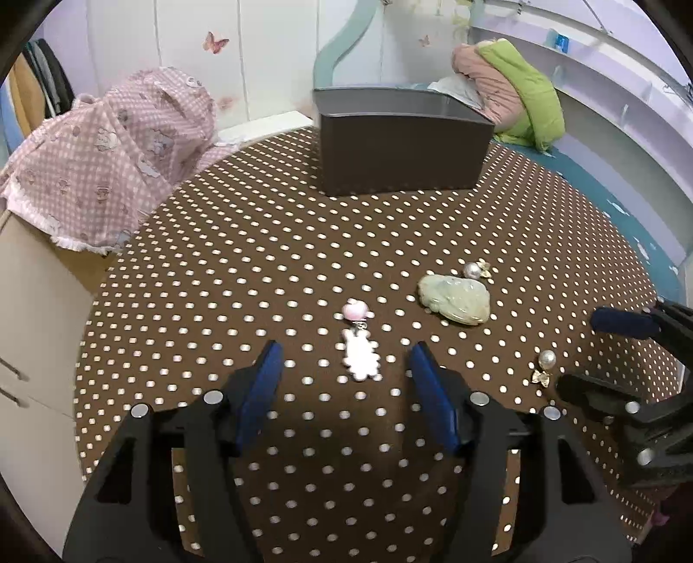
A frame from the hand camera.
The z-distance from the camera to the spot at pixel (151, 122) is 0.501 m.
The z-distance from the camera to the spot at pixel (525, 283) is 0.153 m.
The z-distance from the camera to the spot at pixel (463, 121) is 0.161 m.
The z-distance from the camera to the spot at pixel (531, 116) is 0.839 m.
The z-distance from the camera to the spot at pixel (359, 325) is 0.136 m.
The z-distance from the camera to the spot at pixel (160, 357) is 0.119 m.
